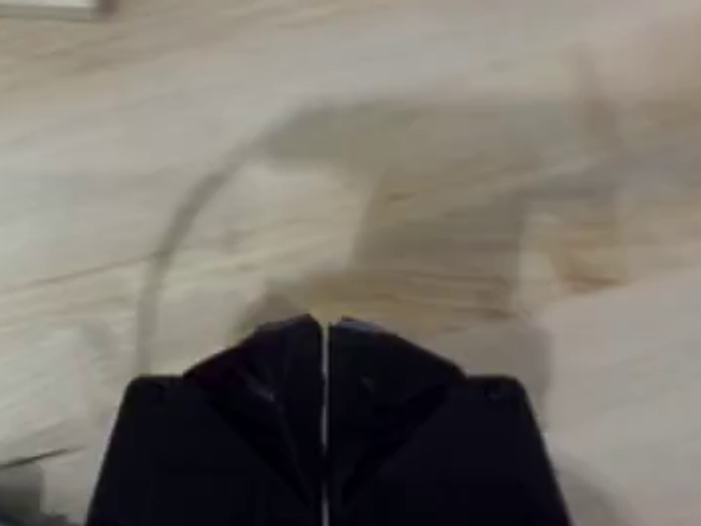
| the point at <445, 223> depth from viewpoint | 11 inches |
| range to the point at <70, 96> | 11 inches |
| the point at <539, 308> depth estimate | 11 inches |
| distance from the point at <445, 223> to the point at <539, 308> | 2 inches |
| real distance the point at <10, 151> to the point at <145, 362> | 4 inches |
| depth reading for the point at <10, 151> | 11 inches |
